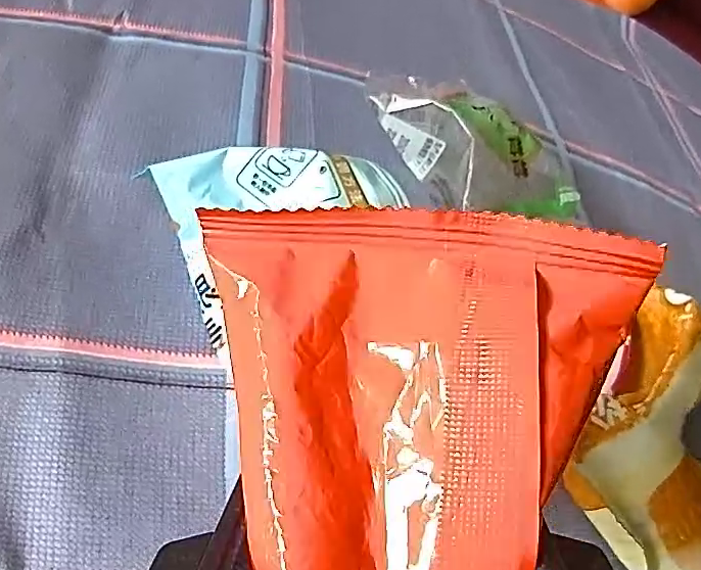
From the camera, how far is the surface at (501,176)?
Estimated at 248 mm.
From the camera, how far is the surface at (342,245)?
Estimated at 96 mm.
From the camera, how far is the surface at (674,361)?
Estimated at 177 mm.
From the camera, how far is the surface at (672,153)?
Estimated at 417 mm.
